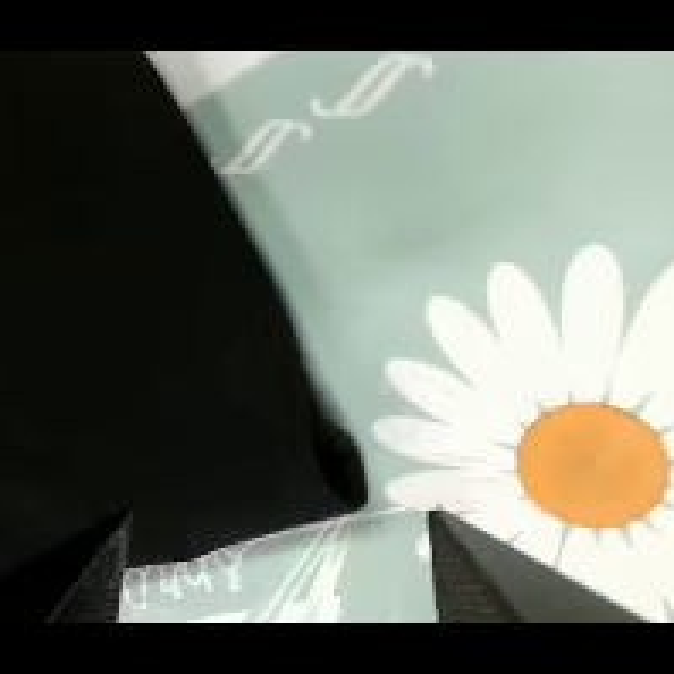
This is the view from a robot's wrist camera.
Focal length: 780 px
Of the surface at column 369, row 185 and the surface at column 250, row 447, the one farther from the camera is the surface at column 250, row 447.
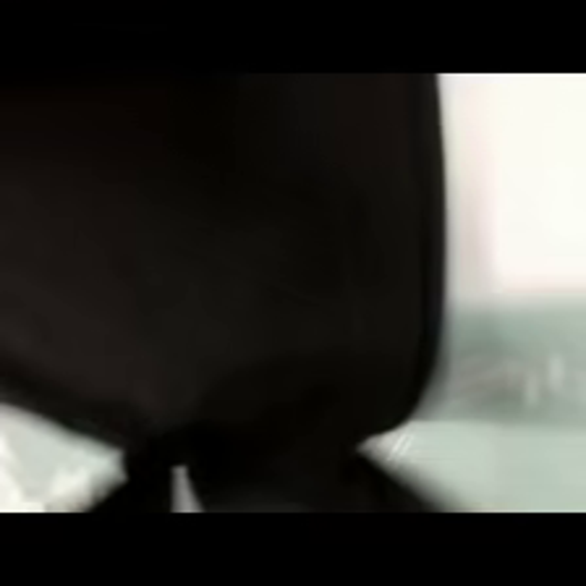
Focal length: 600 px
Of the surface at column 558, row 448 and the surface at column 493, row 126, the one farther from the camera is the surface at column 558, row 448.
